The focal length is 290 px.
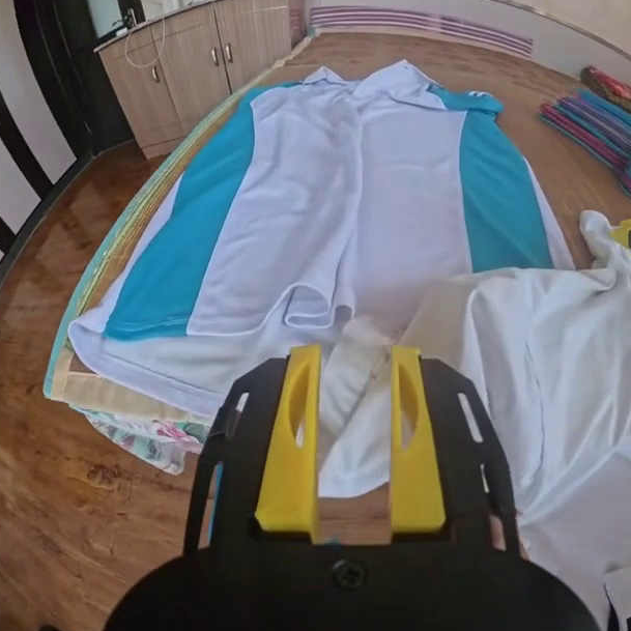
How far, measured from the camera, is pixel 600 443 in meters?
0.15

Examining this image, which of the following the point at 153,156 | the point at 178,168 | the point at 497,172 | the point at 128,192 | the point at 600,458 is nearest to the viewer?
the point at 600,458

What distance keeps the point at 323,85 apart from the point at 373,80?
126mm

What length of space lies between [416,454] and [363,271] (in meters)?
0.21

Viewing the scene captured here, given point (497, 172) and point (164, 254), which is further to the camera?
point (497, 172)

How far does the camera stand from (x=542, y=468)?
15.5 centimetres

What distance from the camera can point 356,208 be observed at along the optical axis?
26.6 cm

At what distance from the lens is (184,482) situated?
0.69 m

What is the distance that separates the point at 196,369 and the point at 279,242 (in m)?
0.15

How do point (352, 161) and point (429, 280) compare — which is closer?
point (429, 280)

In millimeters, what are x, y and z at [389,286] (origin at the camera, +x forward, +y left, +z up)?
(249, -64, 26)

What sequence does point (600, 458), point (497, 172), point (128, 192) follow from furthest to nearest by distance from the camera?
point (128, 192)
point (497, 172)
point (600, 458)

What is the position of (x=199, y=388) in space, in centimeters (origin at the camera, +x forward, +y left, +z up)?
(22.1, 9.4, -5.5)

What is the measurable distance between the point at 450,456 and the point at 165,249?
319 millimetres

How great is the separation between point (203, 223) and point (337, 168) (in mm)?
169

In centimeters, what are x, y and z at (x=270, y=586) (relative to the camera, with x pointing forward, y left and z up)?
(4.0, 1.1, -5.0)

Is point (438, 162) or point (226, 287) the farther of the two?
point (438, 162)

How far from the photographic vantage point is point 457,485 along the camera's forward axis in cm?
5.8

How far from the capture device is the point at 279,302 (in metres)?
0.21

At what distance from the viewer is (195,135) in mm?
510

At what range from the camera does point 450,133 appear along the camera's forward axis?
41.3cm

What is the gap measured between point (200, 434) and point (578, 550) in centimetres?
34.7

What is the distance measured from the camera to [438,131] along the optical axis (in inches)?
16.44
